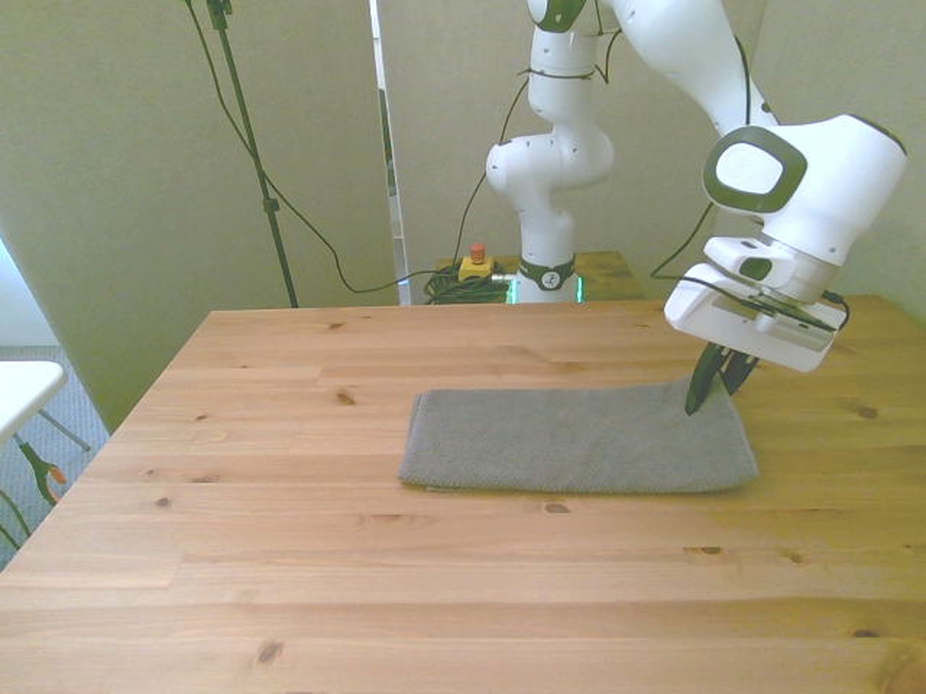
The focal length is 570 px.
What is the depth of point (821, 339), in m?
0.648
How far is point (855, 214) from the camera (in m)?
0.554
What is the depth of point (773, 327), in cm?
63.6
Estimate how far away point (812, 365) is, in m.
0.663
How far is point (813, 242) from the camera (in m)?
0.572
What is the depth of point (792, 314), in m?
0.630
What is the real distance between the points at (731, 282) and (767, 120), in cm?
25.3
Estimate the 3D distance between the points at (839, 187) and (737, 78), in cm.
23.9
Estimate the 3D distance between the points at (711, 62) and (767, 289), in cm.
29.9
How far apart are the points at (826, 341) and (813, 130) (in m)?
0.233
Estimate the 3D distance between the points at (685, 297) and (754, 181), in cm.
13.5
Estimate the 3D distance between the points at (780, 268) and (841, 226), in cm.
6.5
